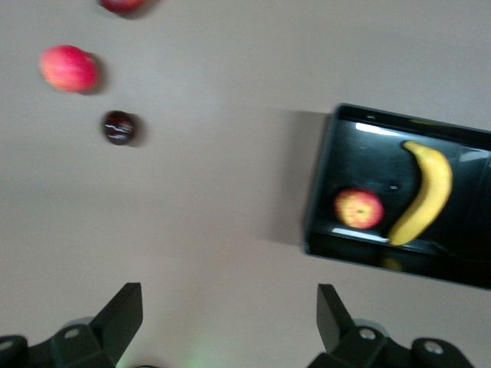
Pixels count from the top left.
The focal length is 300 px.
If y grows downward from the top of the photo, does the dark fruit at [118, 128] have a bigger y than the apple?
no
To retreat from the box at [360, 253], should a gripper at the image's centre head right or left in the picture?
left
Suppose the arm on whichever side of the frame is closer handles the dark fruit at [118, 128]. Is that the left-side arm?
yes
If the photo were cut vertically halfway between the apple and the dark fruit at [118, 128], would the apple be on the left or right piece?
right
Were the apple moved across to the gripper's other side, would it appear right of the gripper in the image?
no
